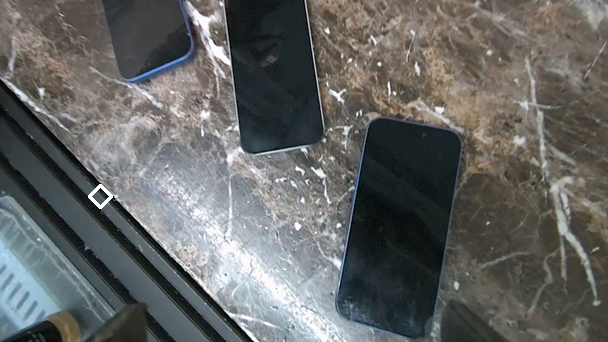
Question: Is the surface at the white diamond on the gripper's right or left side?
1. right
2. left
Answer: 2. left

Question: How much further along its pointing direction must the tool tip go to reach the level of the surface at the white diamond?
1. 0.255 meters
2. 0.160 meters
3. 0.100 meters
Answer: 2. 0.160 meters

